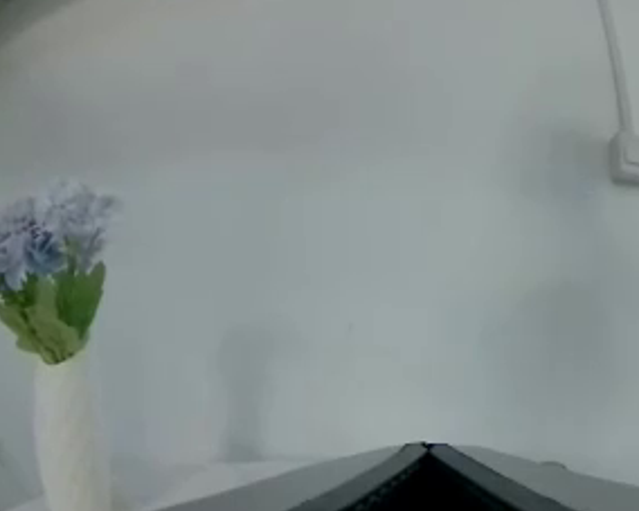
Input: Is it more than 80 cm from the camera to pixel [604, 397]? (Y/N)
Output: N
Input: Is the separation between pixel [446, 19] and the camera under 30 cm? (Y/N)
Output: N
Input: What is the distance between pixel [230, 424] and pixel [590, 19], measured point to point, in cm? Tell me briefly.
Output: A string stretched from pixel [230, 424] to pixel [590, 19] would measure 116.8 cm.
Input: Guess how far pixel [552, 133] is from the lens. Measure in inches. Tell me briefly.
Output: In this image, the depth of pixel [552, 133] is roughly 20.6 in.
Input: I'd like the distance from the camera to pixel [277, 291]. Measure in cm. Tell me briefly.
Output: The distance between the lens and pixel [277, 291] is 63.1 cm.
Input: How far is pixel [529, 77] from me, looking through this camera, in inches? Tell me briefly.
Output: From the lens, pixel [529, 77] is about 21.9 in away.
